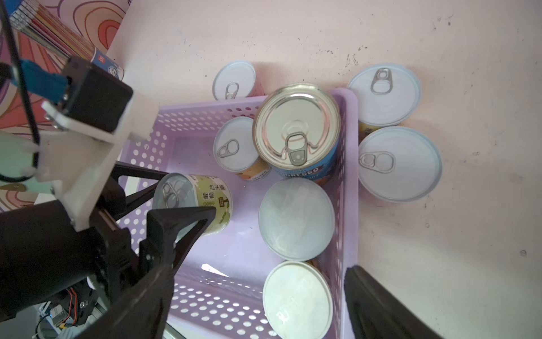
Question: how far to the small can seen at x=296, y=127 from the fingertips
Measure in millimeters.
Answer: Around 136 mm to the small can seen at x=296, y=127.

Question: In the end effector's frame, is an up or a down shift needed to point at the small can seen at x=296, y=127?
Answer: To aim directly at the small can seen at x=296, y=127, the end effector must shift, in its own frame, up.

